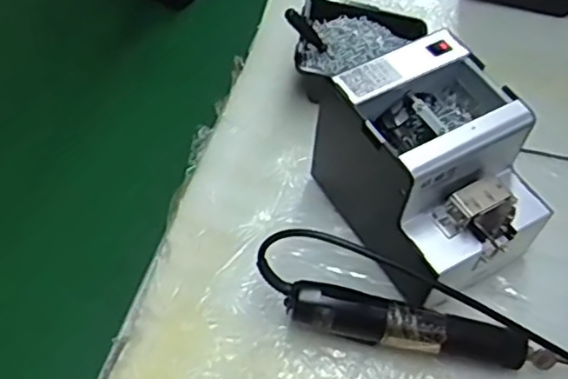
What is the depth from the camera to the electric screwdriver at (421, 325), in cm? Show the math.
Opposite edges: (285, 299), (526, 359)
Real span across the line of sight ~ 21.0 cm
Span in the image = sqrt((526 - 285)**2 + (359 - 299)**2) = 248 px
Focal length ~ 630 px
Depth = focal length * real span / span in the image = 630 * 21.0 / 248 = 53.3 cm
